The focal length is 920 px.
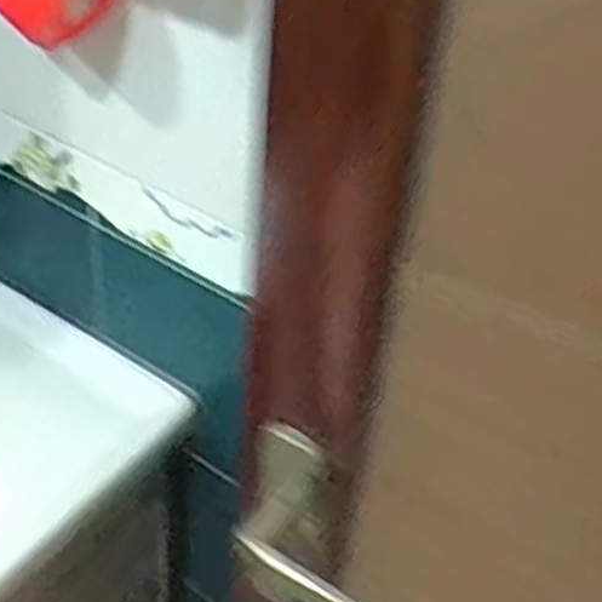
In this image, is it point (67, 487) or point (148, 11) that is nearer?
point (148, 11)

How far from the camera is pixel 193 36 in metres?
0.687

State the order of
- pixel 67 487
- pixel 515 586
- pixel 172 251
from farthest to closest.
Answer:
pixel 67 487 → pixel 172 251 → pixel 515 586

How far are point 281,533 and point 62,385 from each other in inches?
16.83

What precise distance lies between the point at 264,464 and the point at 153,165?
12.68 inches

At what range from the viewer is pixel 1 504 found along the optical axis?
964 millimetres

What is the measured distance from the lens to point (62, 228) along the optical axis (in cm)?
95.7

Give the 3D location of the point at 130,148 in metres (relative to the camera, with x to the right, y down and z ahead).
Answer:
(-0.155, -0.138, 0.817)

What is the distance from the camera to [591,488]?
23.52 inches

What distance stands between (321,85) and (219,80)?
27.7 cm

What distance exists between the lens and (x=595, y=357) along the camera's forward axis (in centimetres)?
53.7

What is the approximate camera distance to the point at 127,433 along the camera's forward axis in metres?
0.957

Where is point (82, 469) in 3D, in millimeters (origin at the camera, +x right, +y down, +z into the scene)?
(-227, 175, 960)

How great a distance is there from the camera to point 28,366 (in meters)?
0.991

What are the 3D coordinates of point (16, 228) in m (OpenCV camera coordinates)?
(-0.322, -0.082, 1.021)

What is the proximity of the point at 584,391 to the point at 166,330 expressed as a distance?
1.654 feet

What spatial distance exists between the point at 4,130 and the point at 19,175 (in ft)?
0.167

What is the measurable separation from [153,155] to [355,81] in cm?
41.2

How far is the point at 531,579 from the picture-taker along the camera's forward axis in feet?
2.120

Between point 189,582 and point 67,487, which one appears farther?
point 189,582

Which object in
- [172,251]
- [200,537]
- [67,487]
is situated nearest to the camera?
[172,251]

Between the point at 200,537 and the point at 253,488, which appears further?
the point at 200,537

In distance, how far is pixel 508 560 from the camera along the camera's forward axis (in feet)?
2.116
